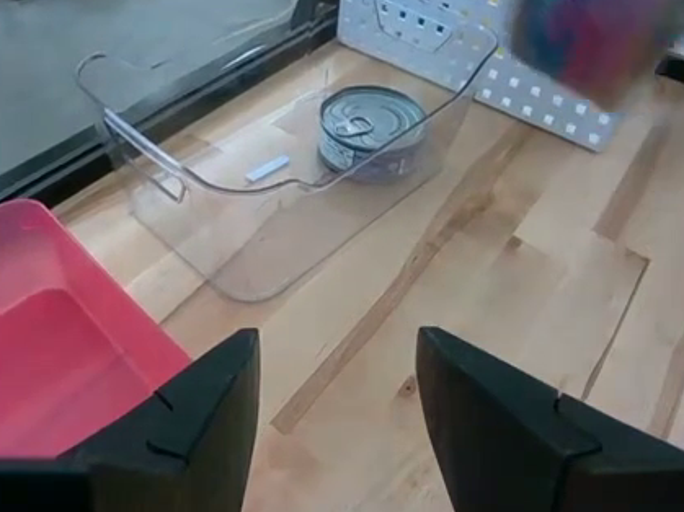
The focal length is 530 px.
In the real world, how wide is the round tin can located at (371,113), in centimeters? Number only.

7.7

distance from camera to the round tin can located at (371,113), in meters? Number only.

0.416

